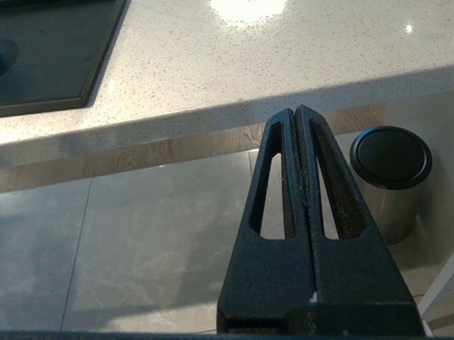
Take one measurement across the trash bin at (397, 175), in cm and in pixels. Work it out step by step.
True span: about 26.9 cm
Edges: (374, 127), (416, 215)
Span in the image = sqrt((416 - 374)^2 + (215 - 127)^2) = 98 px
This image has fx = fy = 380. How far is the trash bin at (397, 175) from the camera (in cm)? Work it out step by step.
Depth = focal length * true span / span in the image = 380 * 26.9 / 98 = 104.3 cm
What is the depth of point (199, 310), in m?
1.055
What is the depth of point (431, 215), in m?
1.059
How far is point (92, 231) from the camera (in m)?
1.252
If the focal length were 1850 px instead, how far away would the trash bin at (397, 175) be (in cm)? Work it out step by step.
Depth = focal length * true span / span in the image = 1850 * 26.9 / 98 = 507.8 cm
